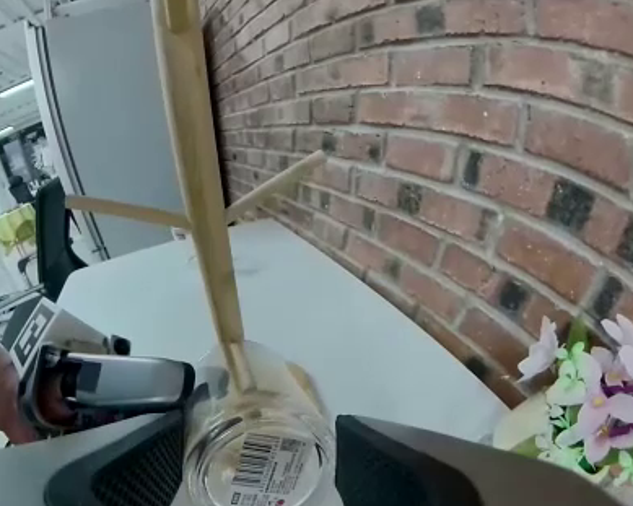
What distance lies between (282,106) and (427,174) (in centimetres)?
39.4

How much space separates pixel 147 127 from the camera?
2.286 ft

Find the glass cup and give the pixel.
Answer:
[253,464]

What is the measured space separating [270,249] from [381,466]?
21.10 inches

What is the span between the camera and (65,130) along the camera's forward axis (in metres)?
0.514

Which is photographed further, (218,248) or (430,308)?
(430,308)

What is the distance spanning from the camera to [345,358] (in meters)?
0.313

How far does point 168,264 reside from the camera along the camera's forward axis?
49.8cm

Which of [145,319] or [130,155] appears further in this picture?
[130,155]

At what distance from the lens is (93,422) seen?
4.18 inches

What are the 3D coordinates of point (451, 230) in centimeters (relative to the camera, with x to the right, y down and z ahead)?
(17.8, -3.3, 32.2)

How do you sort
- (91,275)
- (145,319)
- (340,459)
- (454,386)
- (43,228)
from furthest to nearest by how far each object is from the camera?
(43,228) → (91,275) → (145,319) → (454,386) → (340,459)

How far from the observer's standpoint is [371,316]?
391 mm

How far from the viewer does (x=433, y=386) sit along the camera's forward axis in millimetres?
281

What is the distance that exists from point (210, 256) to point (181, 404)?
87 millimetres

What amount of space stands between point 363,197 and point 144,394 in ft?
1.373

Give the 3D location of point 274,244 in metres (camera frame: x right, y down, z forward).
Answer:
(-0.102, -0.021, 0.597)

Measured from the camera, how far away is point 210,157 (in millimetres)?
109

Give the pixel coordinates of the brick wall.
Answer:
[500, 90]
